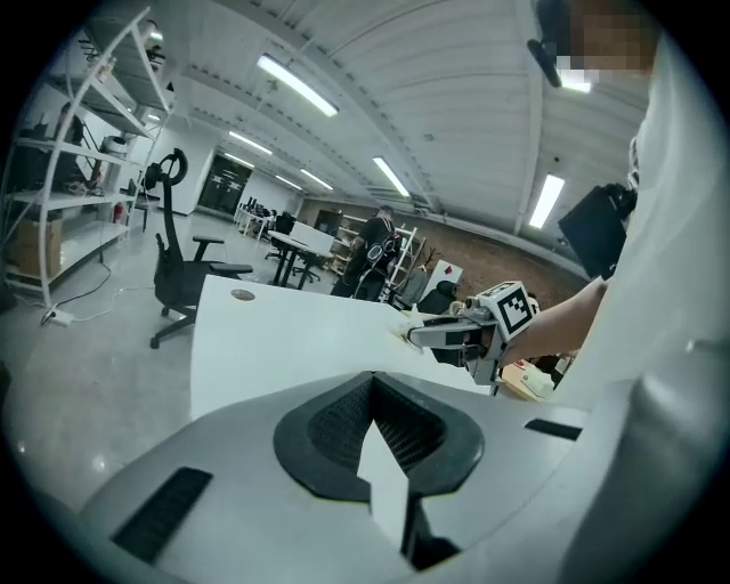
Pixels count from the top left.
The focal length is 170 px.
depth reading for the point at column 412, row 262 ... 4.2 m
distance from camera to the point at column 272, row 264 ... 3.4 m
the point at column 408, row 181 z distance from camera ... 3.4 m
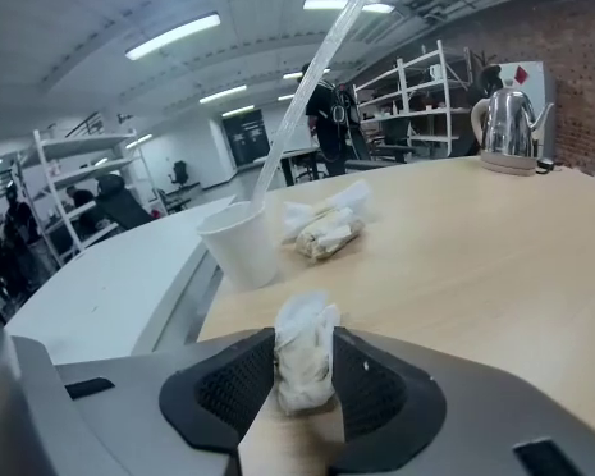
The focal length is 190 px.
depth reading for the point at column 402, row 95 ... 2.7 m
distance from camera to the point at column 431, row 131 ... 2.8 m
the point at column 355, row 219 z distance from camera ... 0.2 m
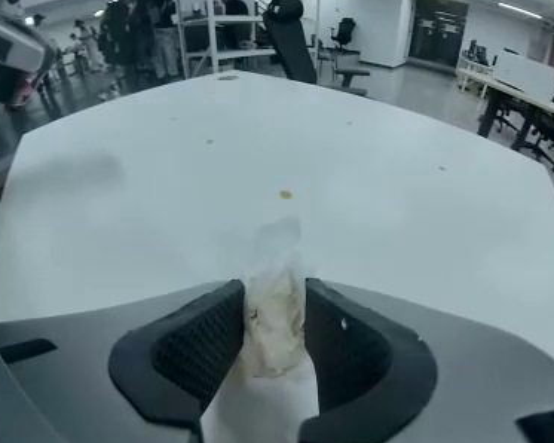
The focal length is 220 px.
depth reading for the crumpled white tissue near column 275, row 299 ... 0.1 m
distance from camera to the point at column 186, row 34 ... 1.9 m
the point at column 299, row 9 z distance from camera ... 0.9 m
